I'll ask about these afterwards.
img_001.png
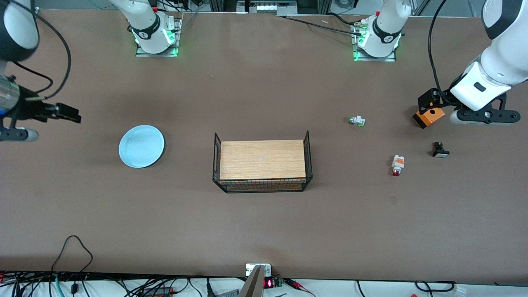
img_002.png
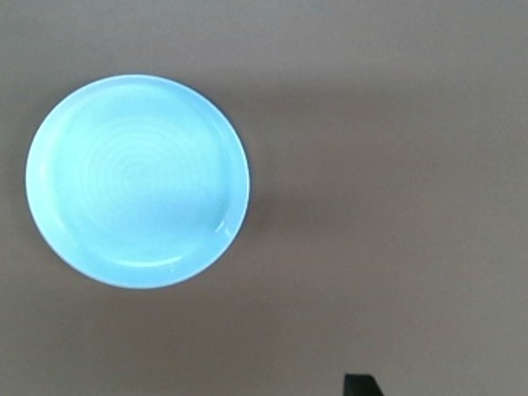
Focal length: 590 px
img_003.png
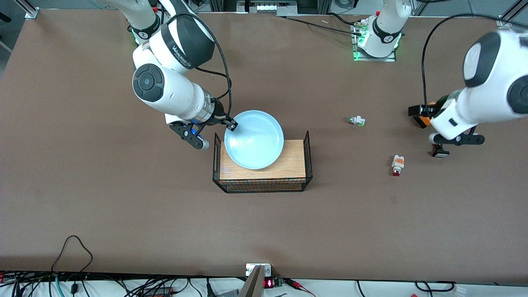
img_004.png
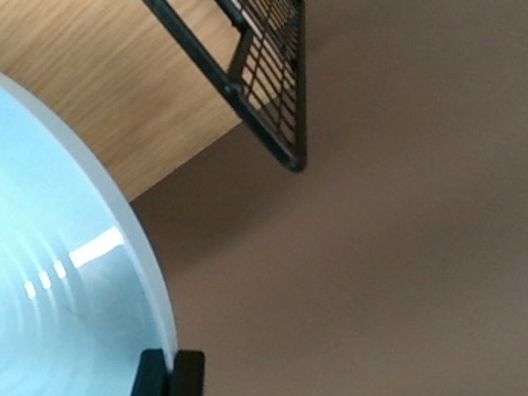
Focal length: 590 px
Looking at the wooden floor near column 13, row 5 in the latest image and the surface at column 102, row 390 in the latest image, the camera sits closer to the surface at column 102, row 390 in the latest image.
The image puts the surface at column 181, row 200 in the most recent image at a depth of 45.3 cm.
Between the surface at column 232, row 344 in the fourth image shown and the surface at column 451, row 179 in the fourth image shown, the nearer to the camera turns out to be the surface at column 451, row 179 in the fourth image shown.
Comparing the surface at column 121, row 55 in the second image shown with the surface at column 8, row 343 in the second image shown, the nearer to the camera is the surface at column 121, row 55 in the second image shown.
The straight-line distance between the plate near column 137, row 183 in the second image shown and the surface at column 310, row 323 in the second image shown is 20.8 cm.
